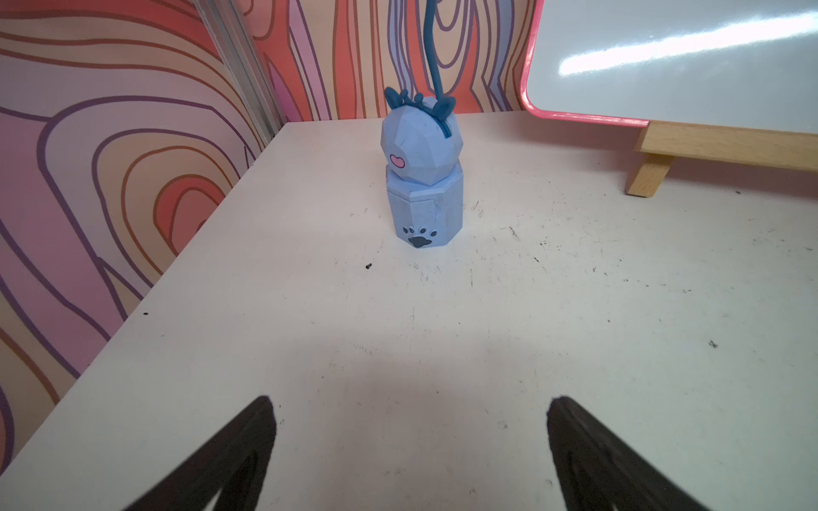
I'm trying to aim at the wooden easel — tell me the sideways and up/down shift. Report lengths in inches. right by 8.7 in, then up by 2.3 in
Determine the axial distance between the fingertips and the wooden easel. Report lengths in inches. 5.2 in
